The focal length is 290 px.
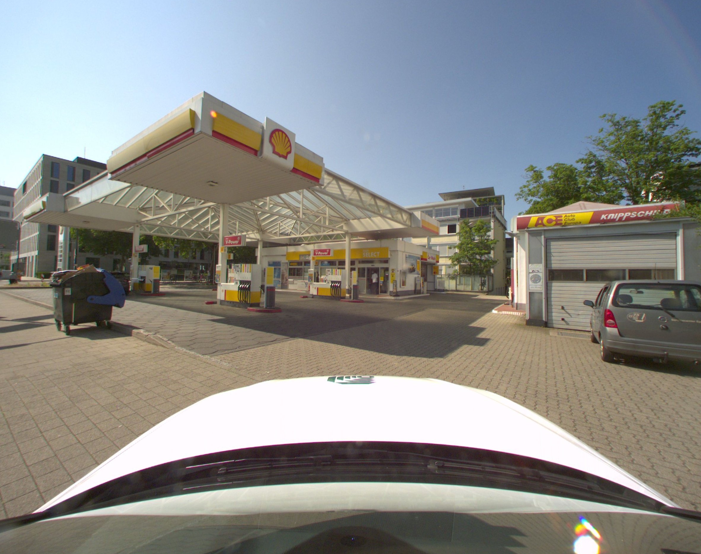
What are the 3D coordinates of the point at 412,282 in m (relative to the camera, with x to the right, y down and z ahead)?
(5.25, 0.44, 24.60)

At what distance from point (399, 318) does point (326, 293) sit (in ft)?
27.5

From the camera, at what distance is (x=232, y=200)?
1366 centimetres

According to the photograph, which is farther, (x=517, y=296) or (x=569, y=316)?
(x=517, y=296)

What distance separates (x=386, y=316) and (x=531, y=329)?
4911mm

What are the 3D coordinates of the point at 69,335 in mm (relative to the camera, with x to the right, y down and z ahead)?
(-6317, 1294, 6415)

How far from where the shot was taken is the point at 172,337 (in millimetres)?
6335

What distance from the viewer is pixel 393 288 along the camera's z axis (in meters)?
21.6

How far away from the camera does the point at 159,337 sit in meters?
5.94

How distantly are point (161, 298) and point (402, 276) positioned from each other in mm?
16157

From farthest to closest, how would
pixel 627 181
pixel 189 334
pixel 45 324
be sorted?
pixel 627 181 → pixel 45 324 → pixel 189 334

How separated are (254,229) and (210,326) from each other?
72.9 feet

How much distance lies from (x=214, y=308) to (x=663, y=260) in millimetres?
15302

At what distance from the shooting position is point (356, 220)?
2250cm

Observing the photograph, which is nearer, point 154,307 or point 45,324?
point 45,324

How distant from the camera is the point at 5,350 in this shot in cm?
521

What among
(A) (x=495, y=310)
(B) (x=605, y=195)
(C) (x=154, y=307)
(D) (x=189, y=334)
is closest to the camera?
(D) (x=189, y=334)

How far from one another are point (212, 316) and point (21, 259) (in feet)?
334

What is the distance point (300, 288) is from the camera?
85.6ft

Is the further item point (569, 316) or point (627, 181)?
point (627, 181)

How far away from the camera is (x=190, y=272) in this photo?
49873 millimetres

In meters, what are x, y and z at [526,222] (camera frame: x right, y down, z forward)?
(7.98, -2.45, 13.04)

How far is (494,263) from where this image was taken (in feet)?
99.9
